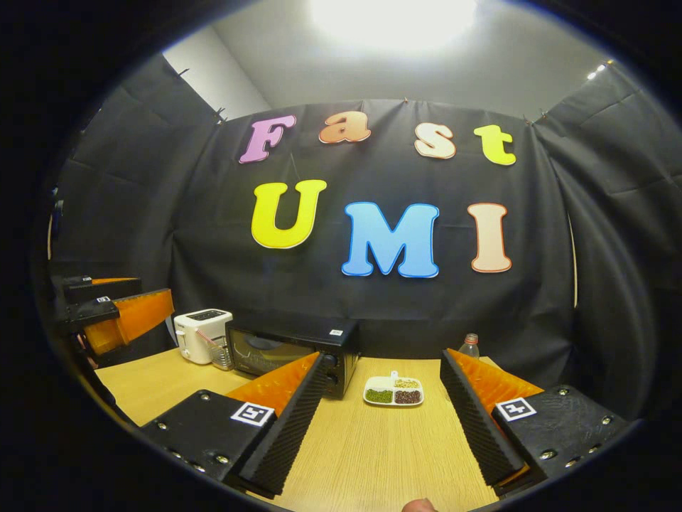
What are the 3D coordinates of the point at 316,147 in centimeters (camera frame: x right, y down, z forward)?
(-12.9, -54.9, 91.7)

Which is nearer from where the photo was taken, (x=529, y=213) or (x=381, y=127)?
(x=529, y=213)

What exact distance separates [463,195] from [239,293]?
100.9 cm

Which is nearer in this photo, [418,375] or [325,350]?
[325,350]

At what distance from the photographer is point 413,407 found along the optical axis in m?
0.408

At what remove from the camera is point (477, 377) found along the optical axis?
89 millimetres

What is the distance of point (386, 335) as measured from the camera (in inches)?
29.10

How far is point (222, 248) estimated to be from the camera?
0.919m

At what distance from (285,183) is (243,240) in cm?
31.9

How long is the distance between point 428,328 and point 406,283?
199mm

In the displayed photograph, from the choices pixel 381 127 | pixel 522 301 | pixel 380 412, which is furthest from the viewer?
pixel 381 127

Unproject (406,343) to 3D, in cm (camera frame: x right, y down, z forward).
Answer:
(21.9, 35.2, 72.1)

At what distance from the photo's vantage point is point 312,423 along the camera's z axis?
1.188 feet

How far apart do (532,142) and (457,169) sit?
0.603m

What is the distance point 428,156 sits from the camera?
818 millimetres

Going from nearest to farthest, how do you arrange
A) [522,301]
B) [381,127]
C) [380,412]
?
[380,412], [522,301], [381,127]

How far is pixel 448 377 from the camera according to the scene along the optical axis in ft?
0.359

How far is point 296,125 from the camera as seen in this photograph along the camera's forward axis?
0.972m

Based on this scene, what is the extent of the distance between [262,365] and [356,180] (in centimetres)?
78.4

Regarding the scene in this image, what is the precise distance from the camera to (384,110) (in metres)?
0.908

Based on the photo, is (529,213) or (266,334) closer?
(266,334)

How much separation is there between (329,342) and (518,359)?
777mm

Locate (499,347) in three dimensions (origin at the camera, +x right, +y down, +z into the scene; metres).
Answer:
(0.589, 0.400, 0.644)
